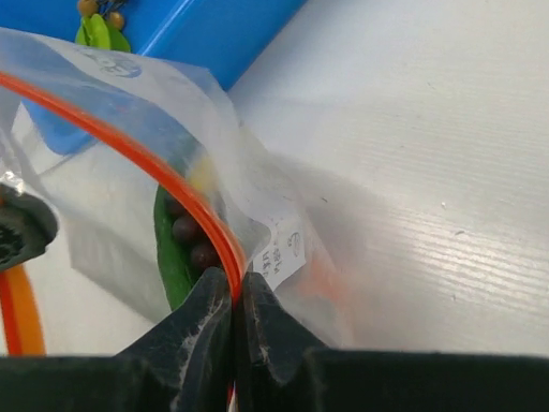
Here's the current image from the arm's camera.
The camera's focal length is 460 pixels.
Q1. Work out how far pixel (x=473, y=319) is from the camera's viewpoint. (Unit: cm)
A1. Roughly 32.3 cm

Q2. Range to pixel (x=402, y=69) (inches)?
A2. Roughly 15.4 in

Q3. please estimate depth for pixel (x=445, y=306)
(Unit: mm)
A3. Roughly 333 mm

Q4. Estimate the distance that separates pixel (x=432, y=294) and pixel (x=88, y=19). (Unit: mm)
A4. Roughly 476 mm

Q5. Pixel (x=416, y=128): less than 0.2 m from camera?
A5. No

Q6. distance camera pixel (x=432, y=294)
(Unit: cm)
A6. Roughly 33.8 cm

